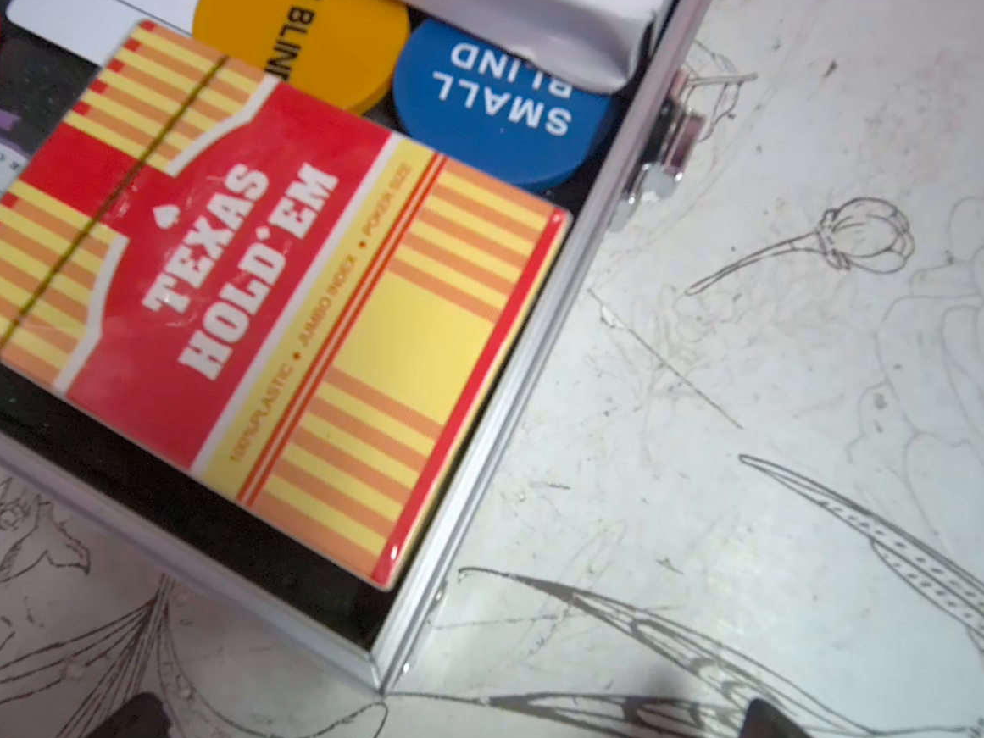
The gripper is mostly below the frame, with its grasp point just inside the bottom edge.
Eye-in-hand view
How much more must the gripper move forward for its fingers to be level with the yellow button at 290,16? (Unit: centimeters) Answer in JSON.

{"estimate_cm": 8.4}

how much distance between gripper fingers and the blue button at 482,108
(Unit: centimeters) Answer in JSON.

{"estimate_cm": 10.7}

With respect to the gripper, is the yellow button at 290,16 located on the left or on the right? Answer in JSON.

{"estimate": "left"}

